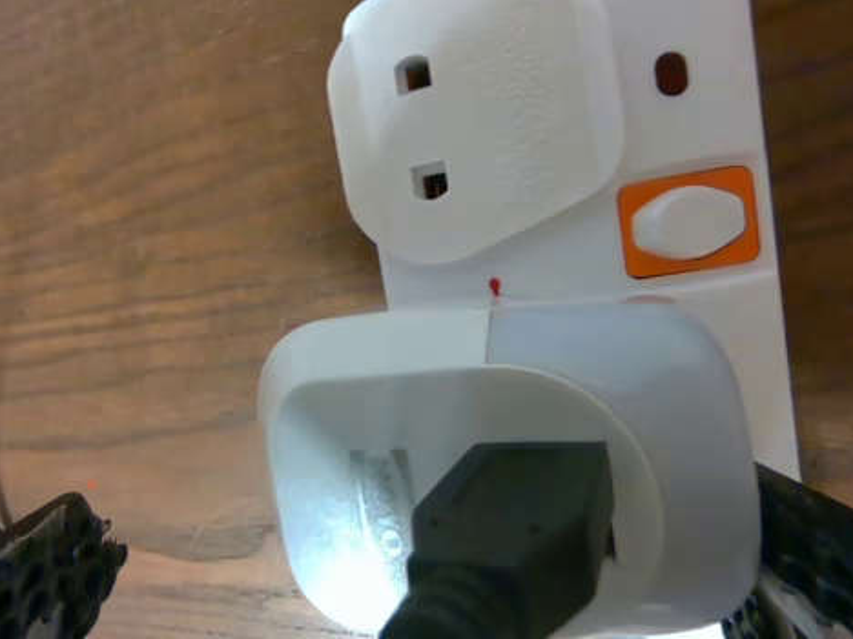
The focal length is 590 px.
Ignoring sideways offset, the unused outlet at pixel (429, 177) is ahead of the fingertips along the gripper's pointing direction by 3.6 cm.
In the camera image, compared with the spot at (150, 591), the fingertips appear higher.
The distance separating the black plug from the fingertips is 4.8 cm.
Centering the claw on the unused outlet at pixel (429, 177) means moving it 1.0 cm right and 4.8 cm up.
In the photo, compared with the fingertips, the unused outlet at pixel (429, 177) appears higher.
